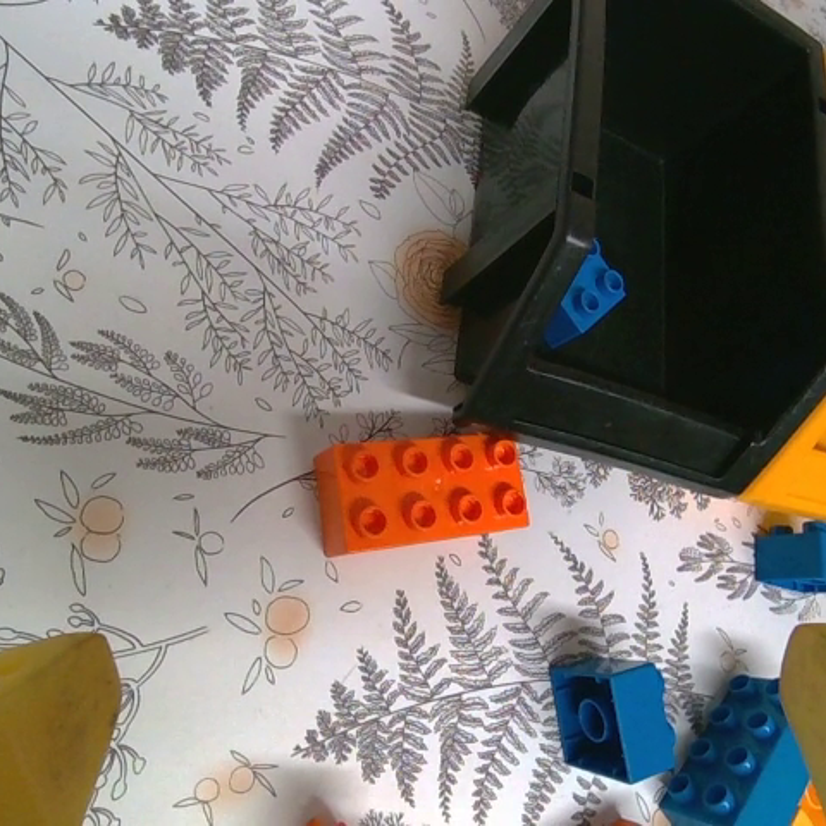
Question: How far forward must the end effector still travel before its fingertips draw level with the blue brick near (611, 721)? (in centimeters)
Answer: 7.5 cm.

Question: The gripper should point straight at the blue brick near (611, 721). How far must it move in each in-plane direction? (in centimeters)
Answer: 5.3 cm to the right, 10.5 cm down.

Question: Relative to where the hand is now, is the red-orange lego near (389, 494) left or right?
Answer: Left.

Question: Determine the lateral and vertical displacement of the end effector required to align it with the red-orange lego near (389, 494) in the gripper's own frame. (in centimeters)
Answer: 1.6 cm to the left, 3.5 cm down.

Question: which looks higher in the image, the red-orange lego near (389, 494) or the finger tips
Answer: The red-orange lego near (389, 494).

